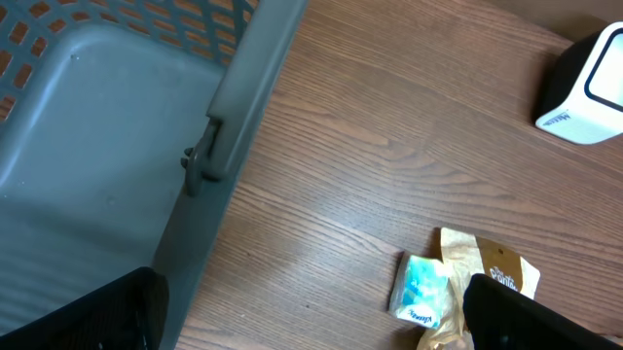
<question>does the teal packet fall within 45 centimetres of gripper tips
True or false?</question>
<answer>true</answer>
<question>In a straight line, how far is the grey basket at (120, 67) from the fingertips, in cm?</question>
<answer>36.5</answer>
